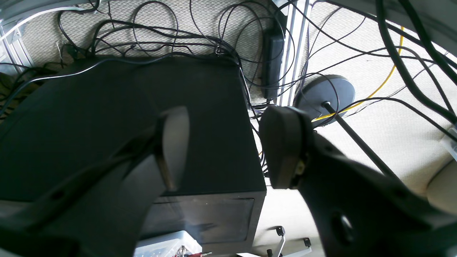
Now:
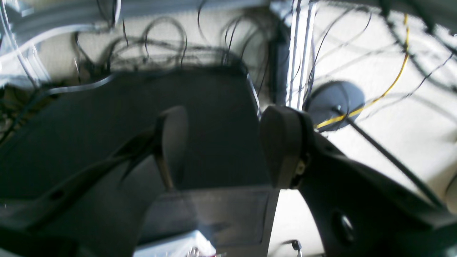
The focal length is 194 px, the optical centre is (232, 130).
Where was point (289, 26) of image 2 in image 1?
[285, 18]
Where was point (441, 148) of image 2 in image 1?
[423, 145]
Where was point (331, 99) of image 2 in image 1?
[322, 95]
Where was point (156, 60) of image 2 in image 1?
[145, 46]
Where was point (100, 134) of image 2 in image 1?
[84, 129]
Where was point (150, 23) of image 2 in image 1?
[138, 7]
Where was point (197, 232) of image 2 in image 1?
[184, 232]
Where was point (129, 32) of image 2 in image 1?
[115, 15]
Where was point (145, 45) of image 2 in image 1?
[133, 31]
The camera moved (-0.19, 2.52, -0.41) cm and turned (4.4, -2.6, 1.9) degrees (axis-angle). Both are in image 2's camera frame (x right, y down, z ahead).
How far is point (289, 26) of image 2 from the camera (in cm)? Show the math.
In image 1: (285, 18)
Lens distortion: small
Without the rotation = (285, 18) rotated by (-4.4, 2.6, -1.9) degrees = (289, 34)
Shift in y = 34 - 26 = 8 px, too small to triangulate
Estimated depth ~ 54.6 cm
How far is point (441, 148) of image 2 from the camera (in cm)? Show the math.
In image 1: (423, 145)
Lens distortion: too large to triangulate
Estimated depth ~ 90.8 cm
